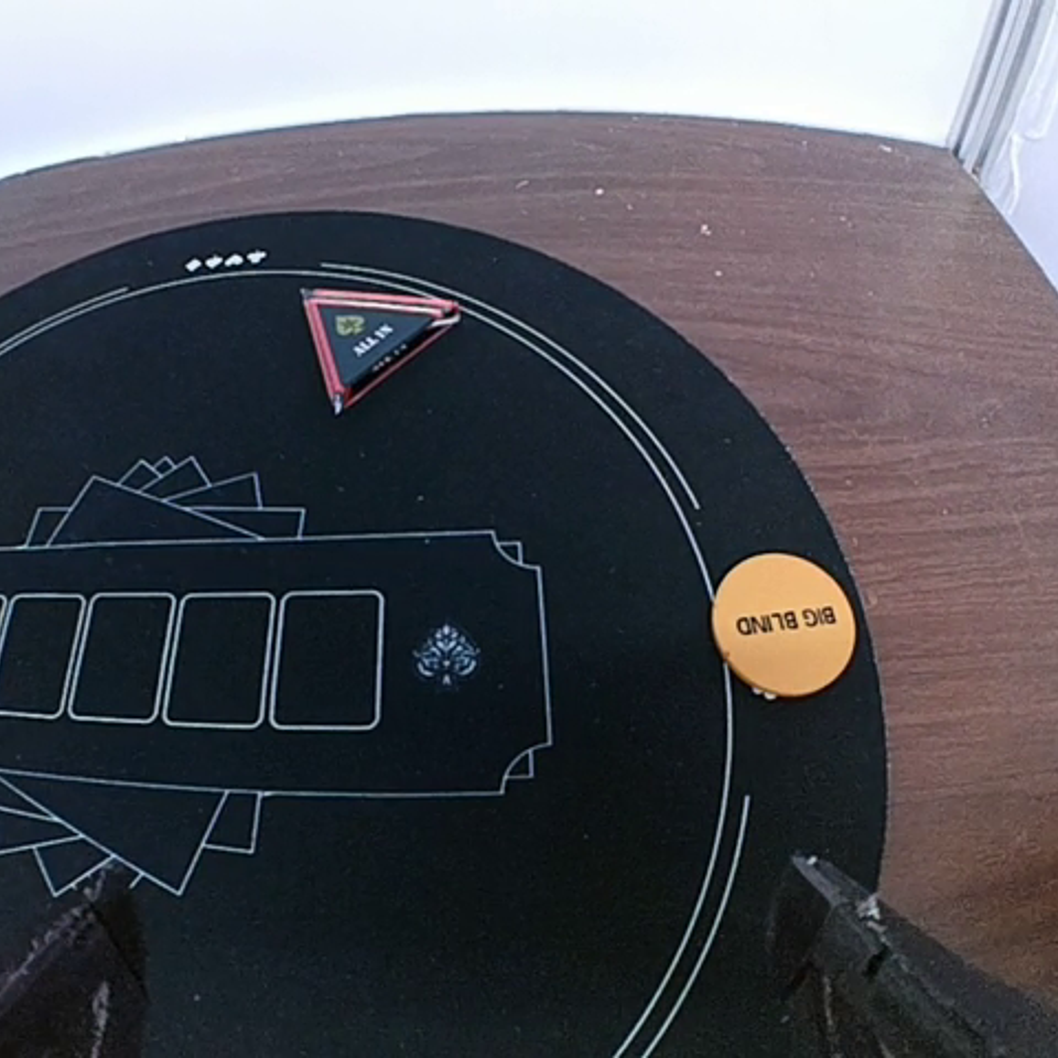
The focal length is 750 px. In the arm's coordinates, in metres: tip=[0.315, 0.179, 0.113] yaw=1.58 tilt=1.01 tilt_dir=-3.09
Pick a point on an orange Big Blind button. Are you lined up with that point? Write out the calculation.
Orange Big Blind button: at (781, 616)
Spot straight below the gripper: (491, 944)
Gap right in the picture ≈ 0.094 m
Gap up in the picture ≈ 0.091 m
Picture right, in the arm's axes = (cos(yaw), sin(yaw)) = (cos(1.58), sin(1.58)) = (-0.009, 1.000)
Picture up, in the arm's axes = (-sin(yaw), cos(yaw)) = (-1.000, -0.009)
Move = gap right * picture right + gap up * picture up = 0.094 * (-0.009, 1.000) + 0.091 * (-1.000, -0.009) = (-0.092, 0.093) m
Target = tip + move = (0.315, 0.179) + (-0.092, 0.093) = (0.223, 0.272) m
Length of the move = sqrt((-0.092)^2 + 0.093^2) = 0.131 m
Lined up (within 0.02 m)? 0.131 >= 0.02, so no
